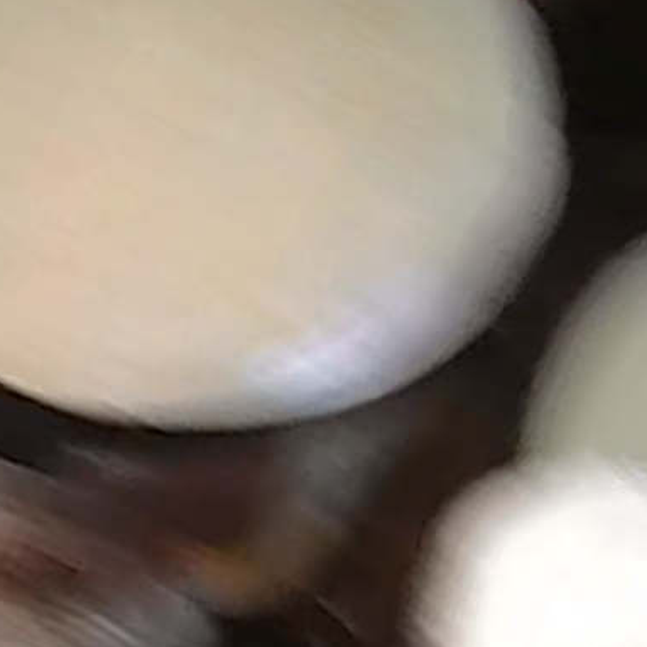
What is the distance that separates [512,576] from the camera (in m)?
0.376

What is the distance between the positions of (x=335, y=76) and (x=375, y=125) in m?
0.045

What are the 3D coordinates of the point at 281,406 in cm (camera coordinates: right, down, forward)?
(-2.1, 4.2, 64.1)

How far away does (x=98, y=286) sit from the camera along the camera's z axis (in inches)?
26.81

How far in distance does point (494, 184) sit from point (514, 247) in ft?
0.128

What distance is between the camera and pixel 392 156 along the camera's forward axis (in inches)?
27.28

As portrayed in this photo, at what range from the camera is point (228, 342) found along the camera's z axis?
65.2cm

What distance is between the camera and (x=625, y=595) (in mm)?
374

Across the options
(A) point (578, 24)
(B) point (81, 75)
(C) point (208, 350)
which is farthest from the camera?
(A) point (578, 24)

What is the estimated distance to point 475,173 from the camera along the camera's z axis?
26.79 inches

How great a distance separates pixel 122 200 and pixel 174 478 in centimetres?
18.0

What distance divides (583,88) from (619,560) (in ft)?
3.732

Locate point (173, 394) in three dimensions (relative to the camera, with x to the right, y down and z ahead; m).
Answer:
(-0.077, 0.036, 0.643)

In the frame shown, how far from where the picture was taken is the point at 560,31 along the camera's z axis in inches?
56.20

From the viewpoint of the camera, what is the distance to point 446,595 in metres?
0.374

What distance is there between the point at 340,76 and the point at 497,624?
1.408 feet

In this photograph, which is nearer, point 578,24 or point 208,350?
point 208,350

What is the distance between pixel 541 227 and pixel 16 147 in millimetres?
308

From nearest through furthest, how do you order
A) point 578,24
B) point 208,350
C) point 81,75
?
point 208,350 < point 81,75 < point 578,24

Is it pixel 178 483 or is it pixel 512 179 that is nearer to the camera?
pixel 512 179

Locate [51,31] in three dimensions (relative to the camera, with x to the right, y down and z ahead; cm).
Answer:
(-16.5, -17.7, 74.2)

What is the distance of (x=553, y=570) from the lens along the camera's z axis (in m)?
0.377

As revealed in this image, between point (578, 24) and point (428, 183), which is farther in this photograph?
point (578, 24)
